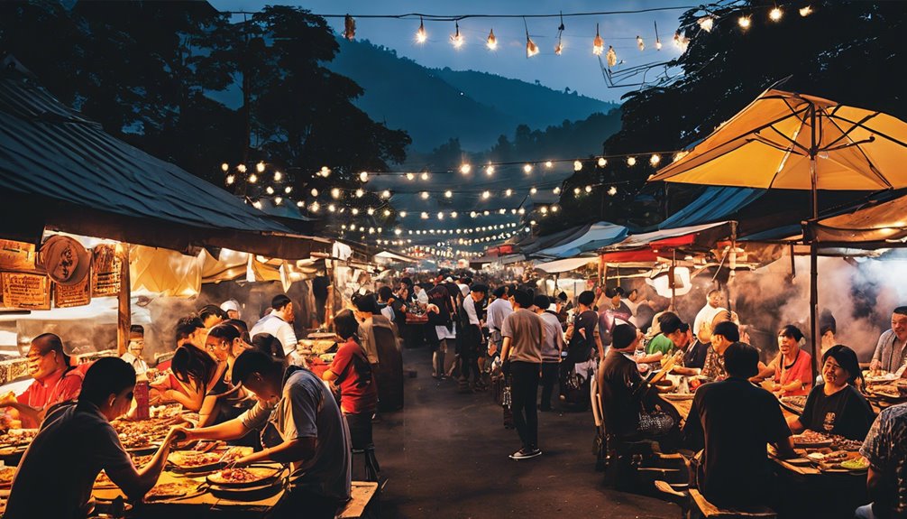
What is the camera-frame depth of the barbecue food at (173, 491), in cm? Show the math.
Edges: (148, 494), (200, 487)
Actual span across the view ≈ 37.8 cm
Apparent span = √((200 - 148)² + (494 - 487)²) = 52 px
Focal length ≈ 600 px
Depth = focal length · actual span / apparent span = 600 · 37.8 / 52 = 436.2 cm
